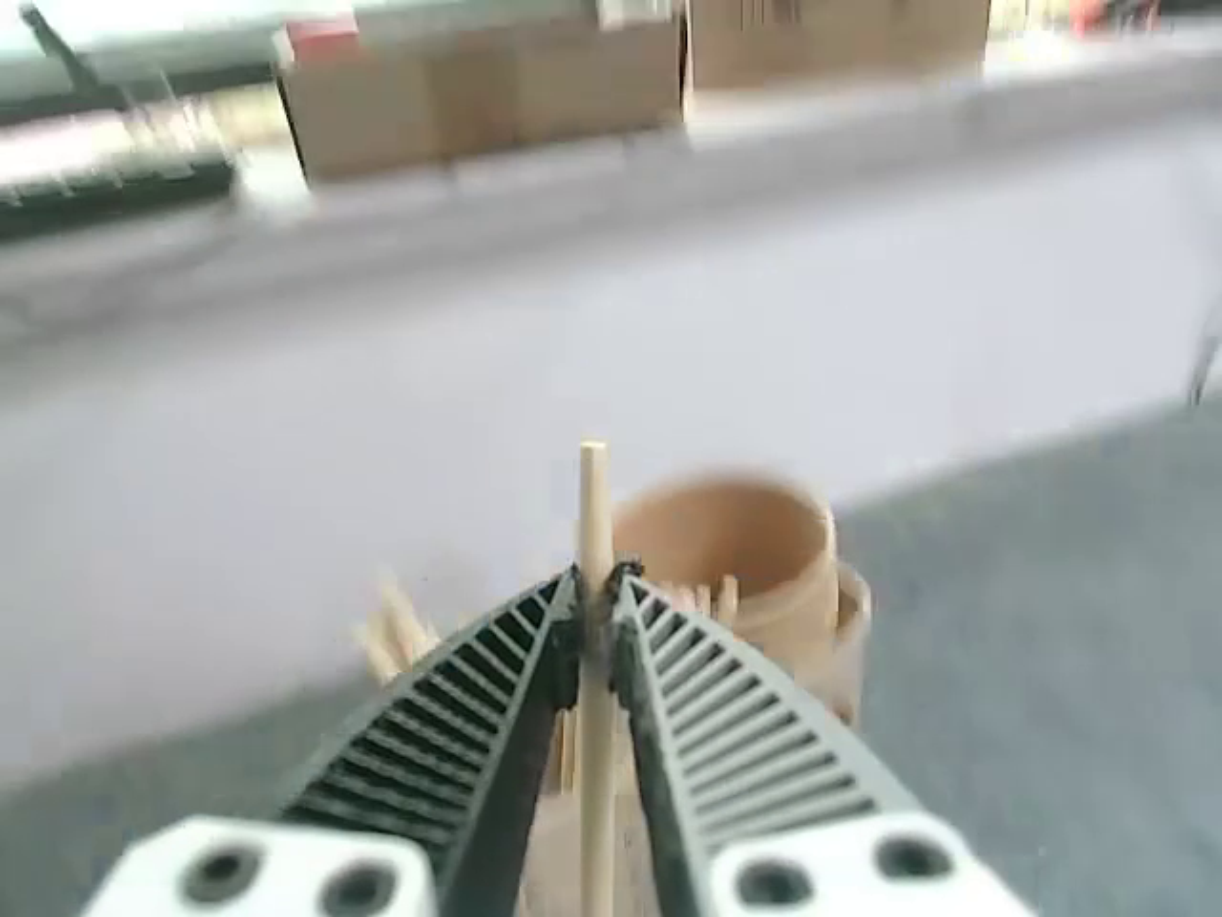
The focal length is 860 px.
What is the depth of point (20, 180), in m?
0.35
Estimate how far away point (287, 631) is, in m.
0.49
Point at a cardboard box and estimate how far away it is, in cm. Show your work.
Location: (440, 96)
Endpoints: (291, 121), (678, 60)
Span in pixels = sqrt((678 - 291)^2 + (121 - 60)^2) = 392 px
Physical span: about 17.3 cm
Depth = focal length * physical span / span in pixels = 860 * 17.3 / 392 = 38.0 cm
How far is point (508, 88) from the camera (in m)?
0.38
